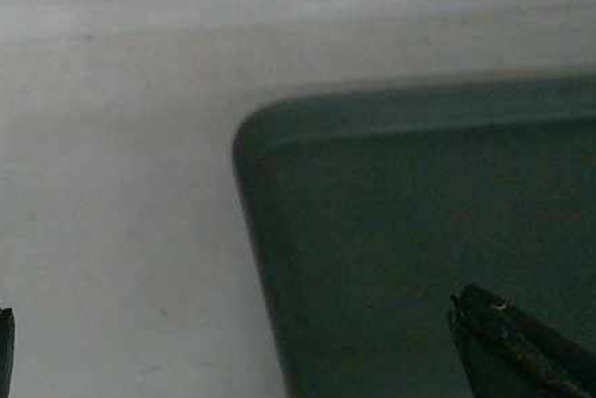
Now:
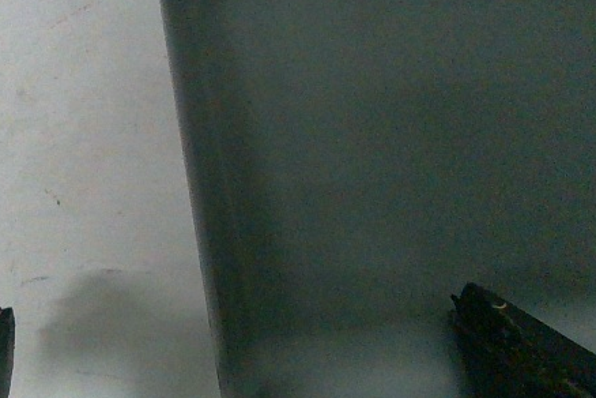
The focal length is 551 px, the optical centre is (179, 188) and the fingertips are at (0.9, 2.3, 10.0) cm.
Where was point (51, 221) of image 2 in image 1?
[159, 327]
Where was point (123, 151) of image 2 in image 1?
[207, 278]
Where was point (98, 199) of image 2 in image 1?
[192, 313]
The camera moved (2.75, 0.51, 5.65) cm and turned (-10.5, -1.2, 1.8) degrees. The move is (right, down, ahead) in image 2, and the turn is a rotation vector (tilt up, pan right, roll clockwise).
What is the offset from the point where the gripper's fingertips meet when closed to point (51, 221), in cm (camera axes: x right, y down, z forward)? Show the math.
Match in image 1: (159, 327)
Lens distortion: small
Corrected for the turn = (159, 327) rotated by (10.5, 1.2, -1.8) degrees = (174, 224)
Shift in x = 174 - 51 = 123 px
Pixels from centre = 174 - 179 = -5 px
Depth = (focal length · move right - pixels from centre · move ahead) / shift = (551 · 2.75 - (-5) · 5.65) / 123 = (1515.25 - (-28.25)) / 123 = 1543.5 / 123 = 12.5 cm
Right of the camera = (x - centre x) · depth / focal length = (51 - 179) · 12.5 / 551 = -2.9 cm
Down from the camera = (y - centre y) · depth / focal length = (221 - 188) · 12.5 / 551 = 0.7 cm
From the fingertips = (right, down, depth) - fingertips = (-2.9, 0.7, 12.5) - (0.9, 2.3, 10.0) = (-3.8, -1.6, 2.5) cm
Between the fingers? no
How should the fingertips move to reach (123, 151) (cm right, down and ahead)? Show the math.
Match in image 1: (207, 278)
Lens distortion: small
Corrected for the turn = (207, 278) rotated by (10.5, 1.2, -1.8) degrees = (219, 175)
Shift in x = 219 - 123 = 96 px
Pixels from centre = 219 - 179 = 40 px
Depth = (focal length · move right - pixels from centre · move ahead) / shift = (551 · 2.75 - 40 · 5.65) / 96 = (1515.25 - 226) / 96 = 1289.25 / 96 = 13.4 cm
Right of the camera = (x - centre x) · depth / focal length = (123 - 179) · 13.4 / 551 = -1.4 cm
Down from the camera = (y - centre y) · depth / focal length = (151 - 188) · 13.4 / 551 = -0.9 cm
From the fingertips = (right, down, depth) - fingertips = (-1.4, -0.9, 13.4) - (0.9, 2.3, 10.0) = (-2.3, -3.2, 3.4) cm
Between the fingers? no
